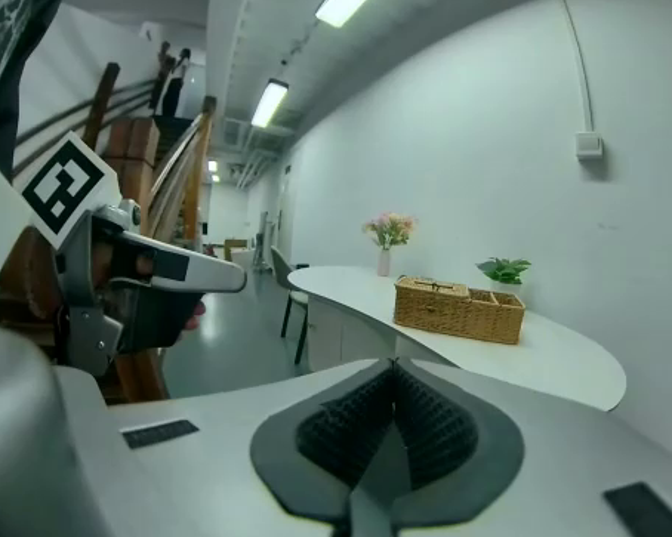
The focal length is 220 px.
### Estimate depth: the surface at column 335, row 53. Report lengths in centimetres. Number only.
176.7

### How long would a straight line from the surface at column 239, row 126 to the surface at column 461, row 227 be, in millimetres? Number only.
4145

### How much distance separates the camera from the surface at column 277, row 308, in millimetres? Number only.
2689

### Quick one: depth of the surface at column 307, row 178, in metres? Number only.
2.761

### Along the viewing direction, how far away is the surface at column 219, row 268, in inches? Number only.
7.4

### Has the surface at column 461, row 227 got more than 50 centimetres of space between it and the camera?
Yes.

